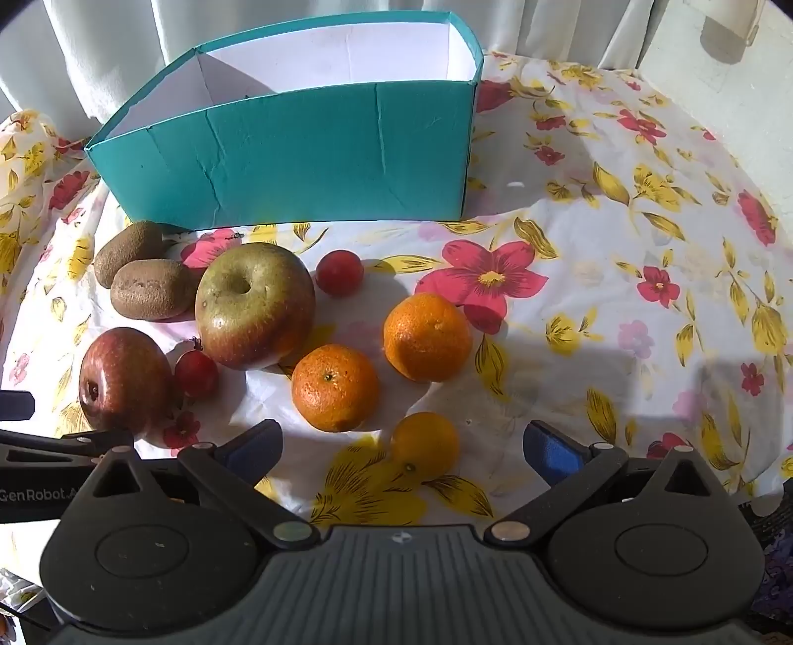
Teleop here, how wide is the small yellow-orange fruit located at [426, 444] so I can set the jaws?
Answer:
Approximately 33 millimetres.
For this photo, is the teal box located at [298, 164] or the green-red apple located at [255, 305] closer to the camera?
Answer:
Pretty sure it's the green-red apple.
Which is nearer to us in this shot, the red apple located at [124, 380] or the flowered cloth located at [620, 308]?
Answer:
The red apple is the nearer one.
